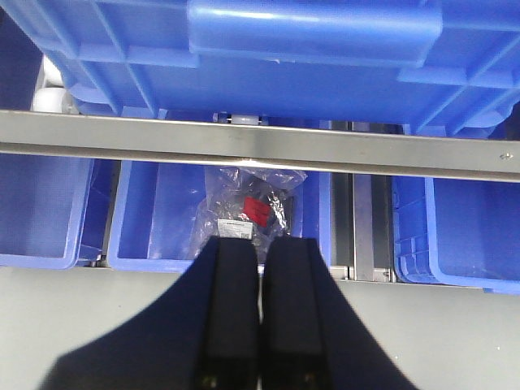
(1) i need to know: does the blue crate located at (431,67) go farther from the camera or closer to the camera when it's moved to the large blue bin located at (159,194)?
Solution: farther
(2) Hey, the place where the large blue bin located at (159,194) is: how would the red label located at (257,210) have to move to get there, in the camera's left/right, up/down and forward/back? (in centimetres) Count right and up and forward as positive.
Solution: (-20.5, 2.9, 6.4)
(3) To get the blue crate located at (431,67) over to the red label, would it have to go right or left in the image?
Solution: left
(4) So the gripper opens to 4 centimetres. Is the red label too wide for it?
Solution: yes
(5) Tell me if the large blue bin located at (159,194) is up or down from the blue crate located at (431,67) in this photo.
Solution: down
